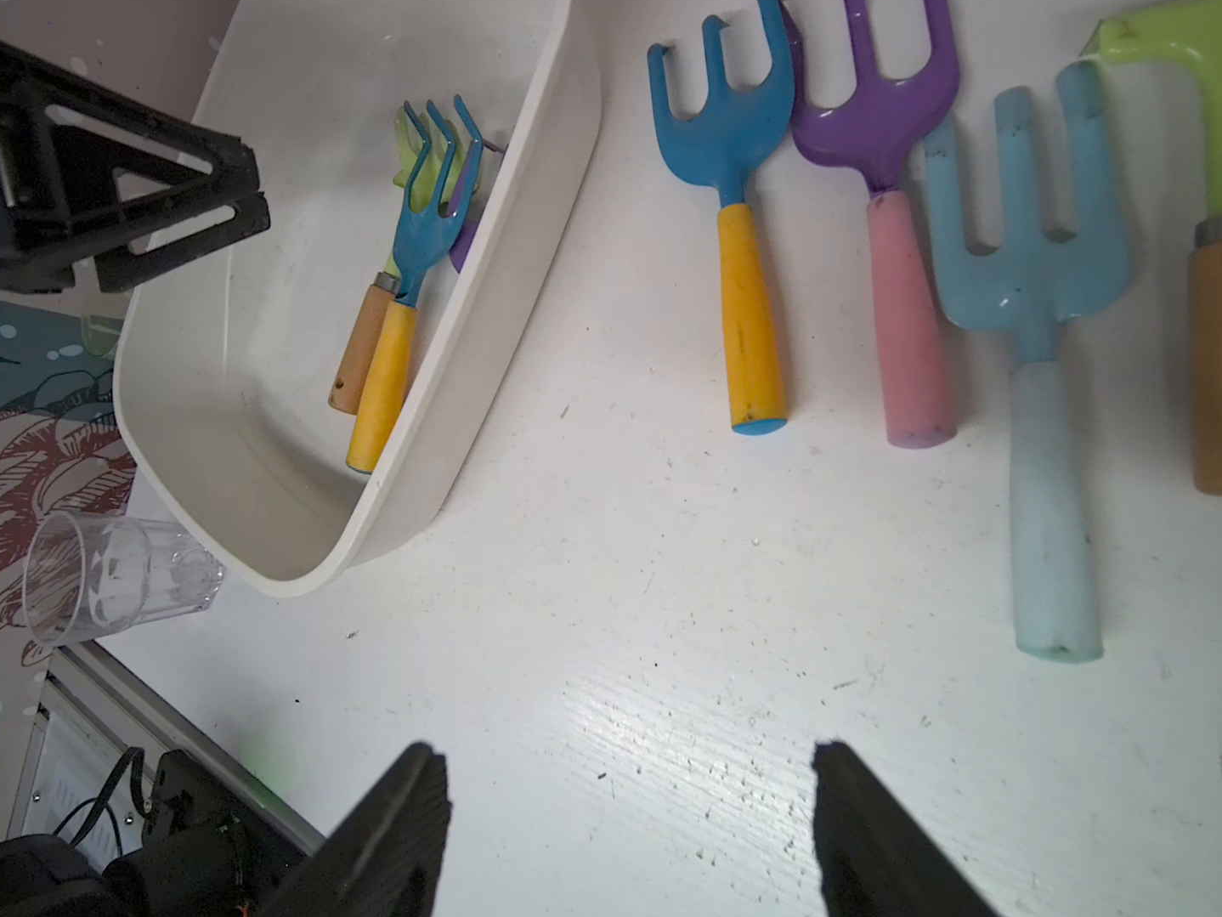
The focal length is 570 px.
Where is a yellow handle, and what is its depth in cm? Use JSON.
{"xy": [746, 302], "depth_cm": 26.4}
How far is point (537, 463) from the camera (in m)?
0.324
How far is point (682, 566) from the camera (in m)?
0.283
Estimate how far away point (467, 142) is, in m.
0.363
